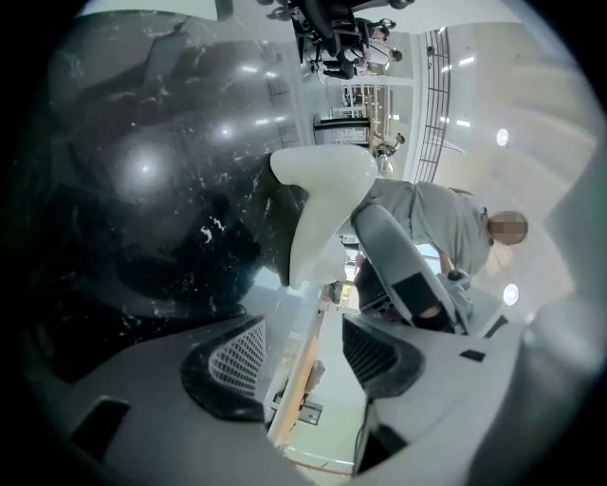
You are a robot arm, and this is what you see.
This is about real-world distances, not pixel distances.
Pixel column 413, row 138 lies at a distance from pixel column 416, row 150 of about 0.4 meters.
Measured from the camera, pixel column 417, row 164 sits behind pixel column 413, row 138 by 0.5 meters.
The range from the camera to pixel column 416, row 150 is 3.7 meters.
